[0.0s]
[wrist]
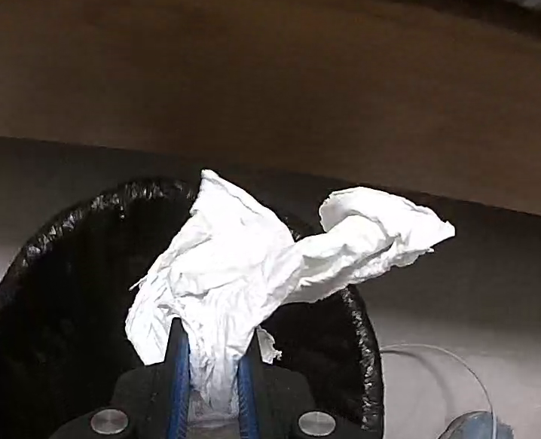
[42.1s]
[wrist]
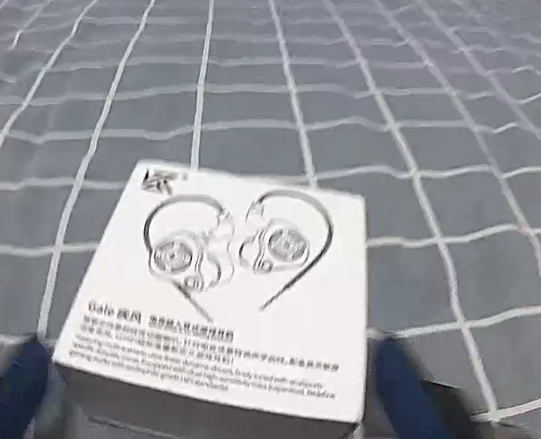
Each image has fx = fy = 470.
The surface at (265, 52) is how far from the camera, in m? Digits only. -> 0.284
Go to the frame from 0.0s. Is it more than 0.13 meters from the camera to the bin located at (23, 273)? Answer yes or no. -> Yes.
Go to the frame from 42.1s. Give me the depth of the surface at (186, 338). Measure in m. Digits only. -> 0.100
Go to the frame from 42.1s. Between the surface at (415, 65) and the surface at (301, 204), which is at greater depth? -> surface at (415, 65)
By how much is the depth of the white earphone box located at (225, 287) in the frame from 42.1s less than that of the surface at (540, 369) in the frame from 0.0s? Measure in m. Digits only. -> 0.399
